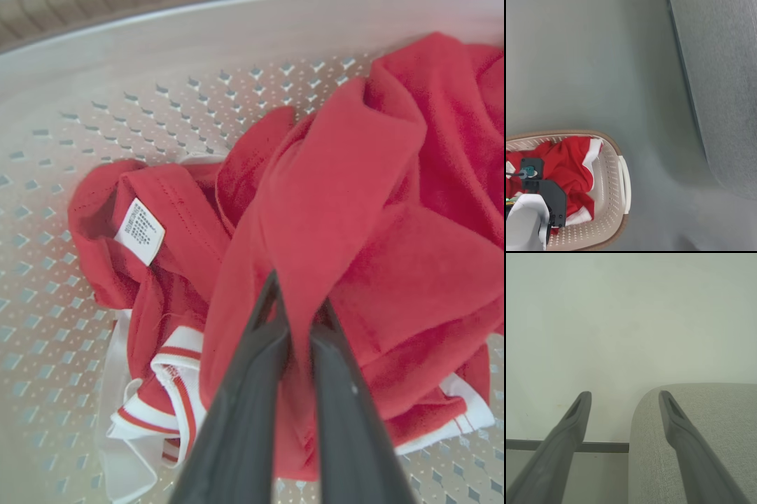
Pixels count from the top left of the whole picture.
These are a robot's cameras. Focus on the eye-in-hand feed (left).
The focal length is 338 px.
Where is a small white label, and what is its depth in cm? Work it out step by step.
Position in the image: (140, 230)
Opposite edges: (124, 216), (160, 248)
Apparent span = sqrt((160 - 124)**2 + (248 - 216)**2) = 48 px
Actual span ~ 2.6 cm
Depth = focal length * actual span / apparent span = 338 * 2.6 / 48 = 18.3 cm
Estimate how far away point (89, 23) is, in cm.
8.6
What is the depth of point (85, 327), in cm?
19.4
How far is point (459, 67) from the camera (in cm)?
12.1
